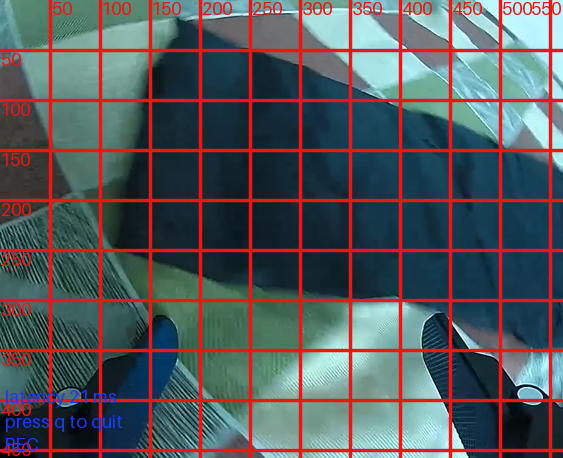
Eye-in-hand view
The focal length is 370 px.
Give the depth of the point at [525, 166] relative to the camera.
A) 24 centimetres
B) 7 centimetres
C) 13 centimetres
A)

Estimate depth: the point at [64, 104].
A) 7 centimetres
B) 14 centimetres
B)

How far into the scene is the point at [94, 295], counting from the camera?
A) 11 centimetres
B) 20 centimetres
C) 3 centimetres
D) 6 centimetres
A)

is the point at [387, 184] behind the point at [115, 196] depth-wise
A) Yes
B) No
A)

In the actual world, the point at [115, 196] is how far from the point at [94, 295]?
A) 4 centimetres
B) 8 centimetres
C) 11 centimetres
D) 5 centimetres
A)

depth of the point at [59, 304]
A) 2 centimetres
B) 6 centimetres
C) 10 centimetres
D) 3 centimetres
C)

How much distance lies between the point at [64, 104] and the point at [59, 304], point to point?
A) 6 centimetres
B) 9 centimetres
B)

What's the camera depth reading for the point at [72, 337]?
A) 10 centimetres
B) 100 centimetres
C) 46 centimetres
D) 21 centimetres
A)

